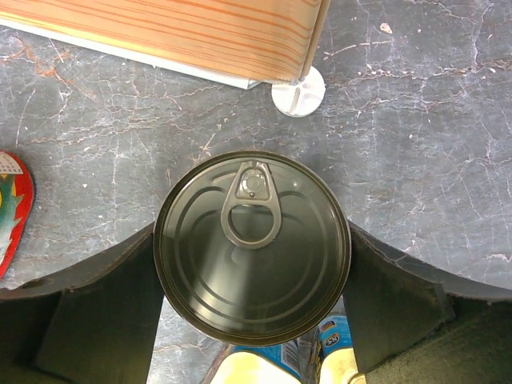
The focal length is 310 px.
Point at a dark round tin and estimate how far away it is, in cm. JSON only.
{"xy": [251, 245], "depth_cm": 11.2}
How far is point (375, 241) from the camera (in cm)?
11.4
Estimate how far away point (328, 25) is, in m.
0.211
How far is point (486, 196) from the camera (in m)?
0.209
